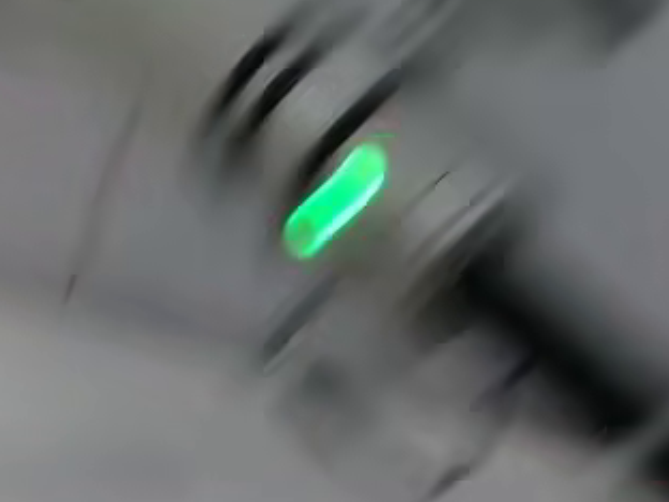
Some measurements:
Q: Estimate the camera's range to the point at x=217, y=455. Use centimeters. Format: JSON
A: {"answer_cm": 70.0}
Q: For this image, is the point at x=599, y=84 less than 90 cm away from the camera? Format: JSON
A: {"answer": true}
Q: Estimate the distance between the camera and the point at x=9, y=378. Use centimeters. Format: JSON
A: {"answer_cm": 70.8}
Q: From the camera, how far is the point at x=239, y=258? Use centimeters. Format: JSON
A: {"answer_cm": 72.0}
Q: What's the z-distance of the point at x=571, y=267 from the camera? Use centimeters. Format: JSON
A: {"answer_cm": 76.1}
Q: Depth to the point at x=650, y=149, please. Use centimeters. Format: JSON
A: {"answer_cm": 74.2}
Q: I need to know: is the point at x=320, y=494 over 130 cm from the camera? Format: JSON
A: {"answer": false}
